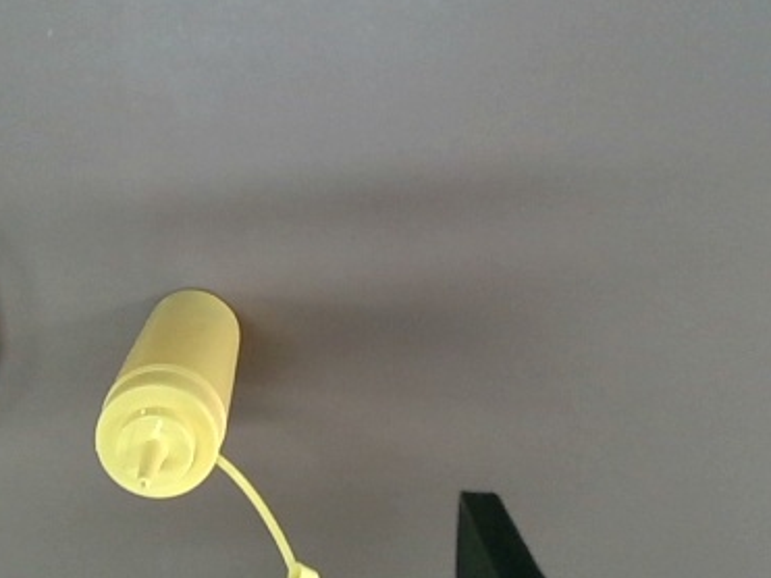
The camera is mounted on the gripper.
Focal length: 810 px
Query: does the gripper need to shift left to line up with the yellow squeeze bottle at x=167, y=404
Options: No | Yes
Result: Yes
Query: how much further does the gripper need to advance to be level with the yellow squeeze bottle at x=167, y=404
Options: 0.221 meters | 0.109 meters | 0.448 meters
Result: 0.221 meters
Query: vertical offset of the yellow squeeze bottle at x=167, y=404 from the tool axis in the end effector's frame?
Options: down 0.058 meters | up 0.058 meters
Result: down 0.058 meters
